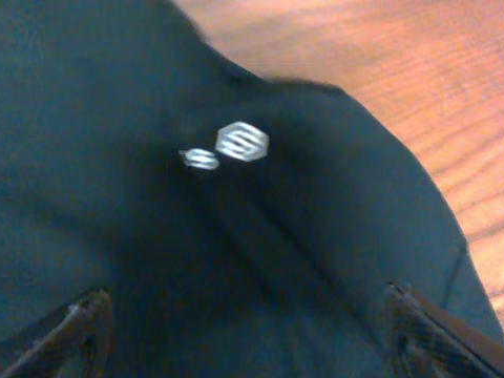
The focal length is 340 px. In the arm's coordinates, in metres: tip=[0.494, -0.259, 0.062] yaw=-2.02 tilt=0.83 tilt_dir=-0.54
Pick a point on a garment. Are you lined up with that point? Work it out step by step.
Garment: pixel (245, 253)
Where the gripper would land, going straight down: (230, 318)
Error right in the image ~ 0.007 m
Error up in the image ~ 0.028 m
Image right, in the arm's axes = (cos(yaw), sin(yaw)) = (cos(-2.02), sin(-2.02)) = (-0.434, -0.901)
Image up, in the arm's axes = (-sin(yaw), cos(yaw)) = (0.901, -0.434)
Move = error right * image right + error up * image up = 0.007 * (-0.434, -0.901) + 0.028 * (0.901, -0.434) = (0.022, -0.018) m
Goal = tip + move = (0.494, -0.259) + (0.022, -0.018) = (0.516, -0.277) m
Distance to move = sqrt(0.022**2 + (-0.018)**2) = 0.028 m
Lined up (within 0.02 m)? 0.028 >= 0.02, so no
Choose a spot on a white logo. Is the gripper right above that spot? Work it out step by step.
White logo: pixel (243, 140)
Where the gripper would land, going straight down: (230, 318)
Error right in the image ~ 0.004 m
Error up in the image ~ 0.081 m
Image right, in the arm's axes = (cos(yaw), sin(yaw)) = (cos(-2.02), sin(-2.02)) = (-0.434, -0.901)
Image up, in the arm's axes = (-sin(yaw), cos(yaw)) = (0.901, -0.434)
Move = error right * image right + error up * image up = 0.004 * (-0.434, -0.901) + 0.081 * (0.901, -0.434) = (0.071, -0.039) m
Goal = tip + move = (0.494, -0.259) + (0.071, -0.039) = (0.565, -0.298) m
Distance to move = sqrt(0.071**2 + (-0.039)**2) = 0.081 m
Lined up (within 0.02 m)? 0.081 >= 0.02, so no
